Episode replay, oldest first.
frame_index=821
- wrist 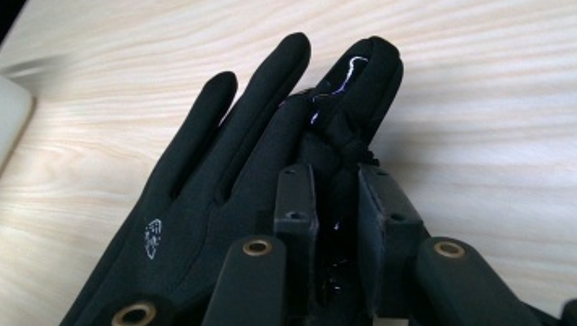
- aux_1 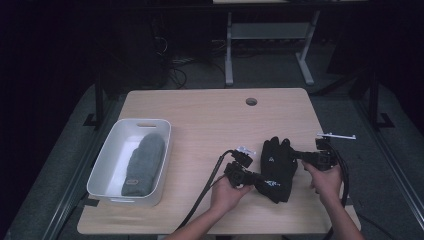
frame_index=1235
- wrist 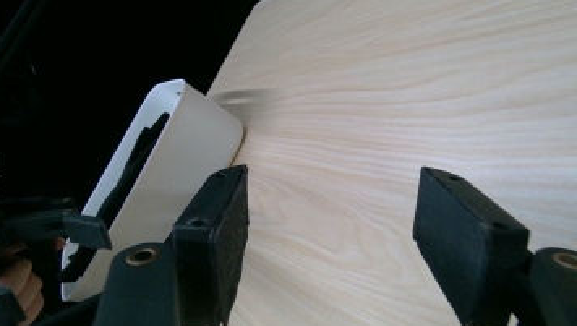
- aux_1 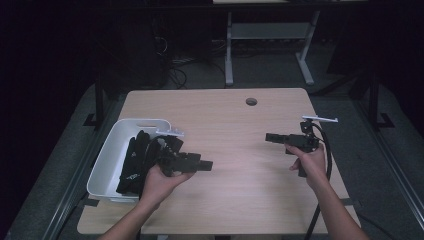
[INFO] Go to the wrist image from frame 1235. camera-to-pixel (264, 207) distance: 34 cm
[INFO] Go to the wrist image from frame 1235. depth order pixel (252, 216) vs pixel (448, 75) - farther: Pixel (252, 216)
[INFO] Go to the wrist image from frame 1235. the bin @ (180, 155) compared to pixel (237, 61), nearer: The bin @ (180, 155)
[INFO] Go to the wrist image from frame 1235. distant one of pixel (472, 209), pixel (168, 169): Pixel (168, 169)
